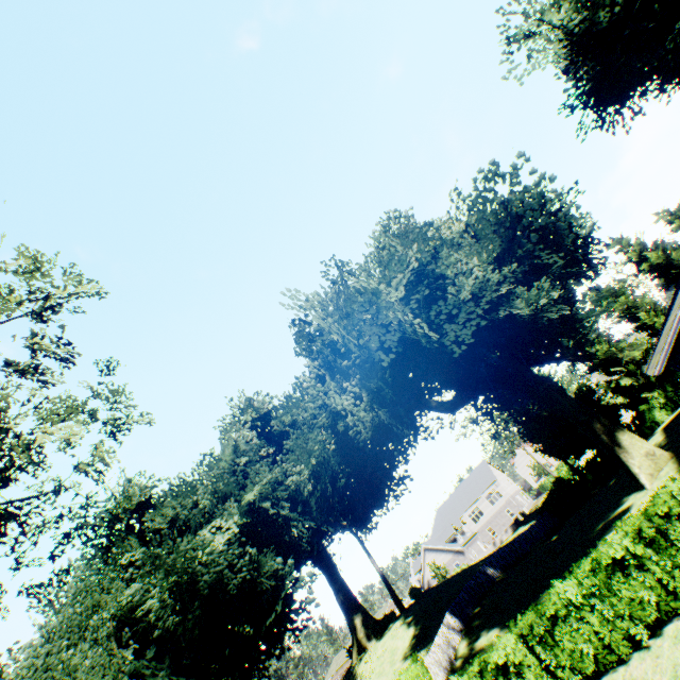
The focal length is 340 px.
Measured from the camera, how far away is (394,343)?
16047 mm

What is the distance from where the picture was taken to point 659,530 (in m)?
8.59

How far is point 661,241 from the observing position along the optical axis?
3378 cm

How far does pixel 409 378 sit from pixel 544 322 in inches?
375

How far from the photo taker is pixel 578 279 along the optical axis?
75.7 feet

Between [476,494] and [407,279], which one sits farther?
[476,494]

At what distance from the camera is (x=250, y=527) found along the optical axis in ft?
90.8

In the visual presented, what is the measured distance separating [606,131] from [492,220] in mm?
8090

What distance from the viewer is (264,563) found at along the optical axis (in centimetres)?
2550

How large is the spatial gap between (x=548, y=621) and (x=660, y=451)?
15412 millimetres

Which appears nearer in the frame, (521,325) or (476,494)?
(521,325)

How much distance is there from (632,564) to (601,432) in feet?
48.3

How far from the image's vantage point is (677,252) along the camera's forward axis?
32625 mm

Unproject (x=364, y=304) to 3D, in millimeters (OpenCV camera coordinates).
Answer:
(1096, -1563, 14930)

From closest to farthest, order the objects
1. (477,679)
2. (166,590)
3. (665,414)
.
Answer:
(477,679) < (166,590) < (665,414)

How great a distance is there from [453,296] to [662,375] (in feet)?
96.5

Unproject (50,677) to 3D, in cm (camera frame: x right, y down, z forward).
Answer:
(-1747, 2036, 2052)

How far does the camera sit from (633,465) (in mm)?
19219

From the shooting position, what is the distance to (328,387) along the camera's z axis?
23141 mm

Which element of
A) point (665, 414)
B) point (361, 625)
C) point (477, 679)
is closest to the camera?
point (477, 679)

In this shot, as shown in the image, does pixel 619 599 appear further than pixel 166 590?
No

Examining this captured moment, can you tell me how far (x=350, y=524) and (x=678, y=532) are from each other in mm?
31224

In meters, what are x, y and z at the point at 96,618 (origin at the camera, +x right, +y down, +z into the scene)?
(-16.32, 18.66, 22.75)
